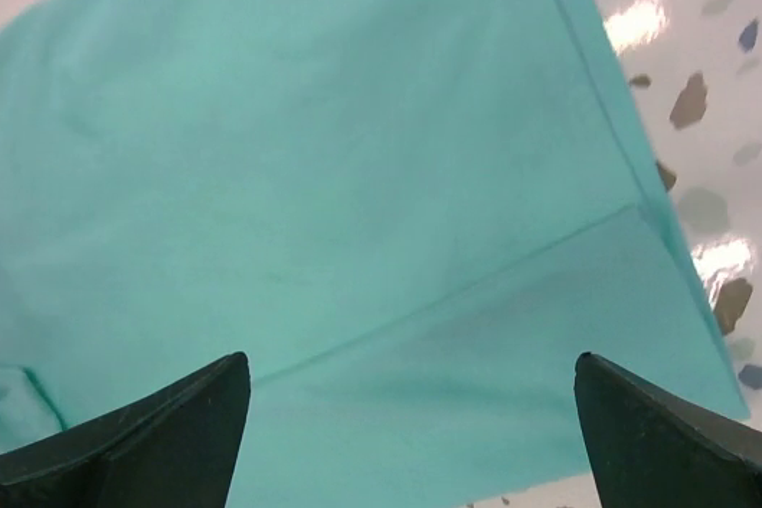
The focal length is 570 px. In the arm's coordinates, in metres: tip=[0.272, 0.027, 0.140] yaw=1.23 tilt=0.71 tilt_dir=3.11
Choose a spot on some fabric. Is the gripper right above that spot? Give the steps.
Fabric: at (355, 166)
Going straight down, the gripper lands at: (482, 284)
Error right in the picture ≈ -0.063 m
Error up in the picture ≈ 0.056 m
Picture right, in the arm's axes = (cos(yaw), sin(yaw)) = (cos(1.23), sin(1.23)) = (0.334, 0.942)
Picture up, in the arm's axes = (-sin(yaw), cos(yaw)) = (-0.942, 0.334)
Move = error right × picture right + error up × picture up = -0.063 × (0.334, 0.942) + 0.056 × (-0.942, 0.334) = (-0.074, -0.041) m
Goal = tip + move = (0.272, 0.027) + (-0.074, -0.041) = (0.198, -0.014) m
Length of the move = √((-0.074)² + (-0.041)²) = 0.085 m
Lined up (within 0.02 m)? 0.085 ≥ 0.02, so no
